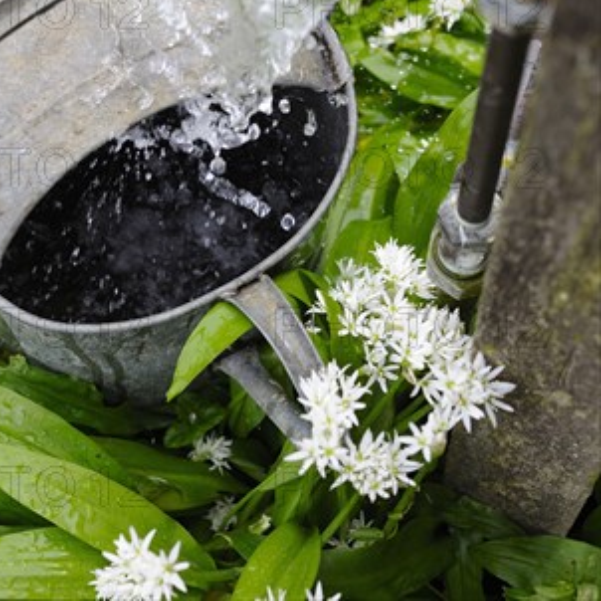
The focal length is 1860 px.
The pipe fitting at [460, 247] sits 89cm from the camera.
